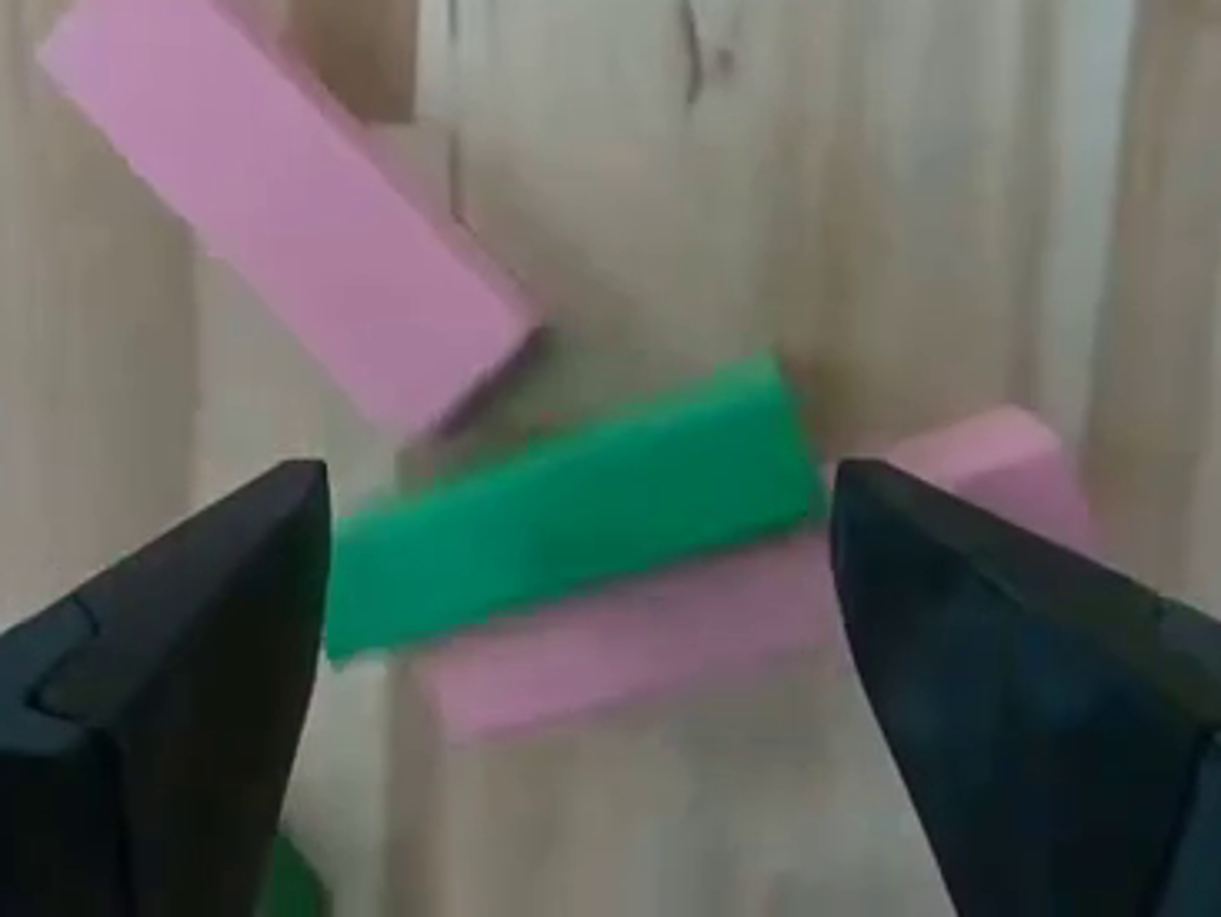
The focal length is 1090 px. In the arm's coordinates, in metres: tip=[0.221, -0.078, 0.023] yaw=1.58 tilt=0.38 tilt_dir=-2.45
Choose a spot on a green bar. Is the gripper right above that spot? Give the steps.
Green bar: pixel (572, 505)
Spot straight below the gripper: (603, 502)
Offset right in the picture ~ -0.003 m
Offset up in the picture ~ -0.001 m
Picture right, in the arm's axes = (cos(yaw), sin(yaw)) = (cos(1.58), sin(1.58)) = (-0.009, 1.000)
Picture up, in the arm's axes = (-sin(yaw), cos(yaw)) = (-1.000, -0.009)
Move = offset right * picture right + offset up * picture up = -0.003 * (-0.009, 1.000) + (-0.001) * (-1.000, -0.009) = (0.001, -0.003) m
Target = tip + move = (0.221, -0.078) + (0.001, -0.003) = (0.222, -0.081) m
Length of the move = sqrt(0.001**2 + (-0.003)**2) = 0.003 m
Lined up (within 0.02 m)? 0.003 < 0.02, so yes
